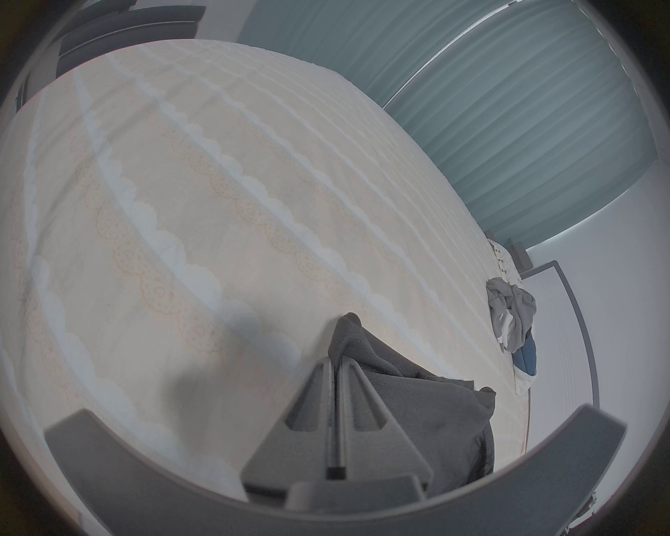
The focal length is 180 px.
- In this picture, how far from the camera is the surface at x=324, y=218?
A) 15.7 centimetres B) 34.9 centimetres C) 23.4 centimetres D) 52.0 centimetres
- A
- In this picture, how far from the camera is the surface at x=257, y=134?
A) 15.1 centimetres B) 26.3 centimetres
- A
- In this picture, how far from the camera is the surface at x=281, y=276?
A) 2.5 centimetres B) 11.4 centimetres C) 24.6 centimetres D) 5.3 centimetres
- B
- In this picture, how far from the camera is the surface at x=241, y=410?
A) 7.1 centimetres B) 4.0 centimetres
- A
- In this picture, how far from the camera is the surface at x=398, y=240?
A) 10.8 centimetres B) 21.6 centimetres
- B
